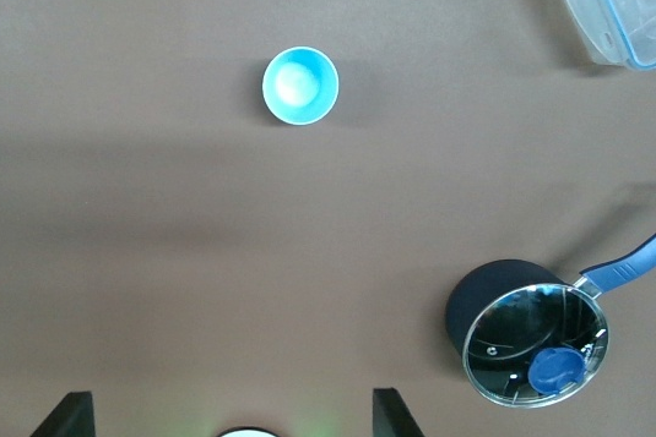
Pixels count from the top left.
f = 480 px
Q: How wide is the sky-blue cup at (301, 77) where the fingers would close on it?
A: 3.2 inches
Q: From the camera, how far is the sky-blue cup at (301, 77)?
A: 21.1 inches
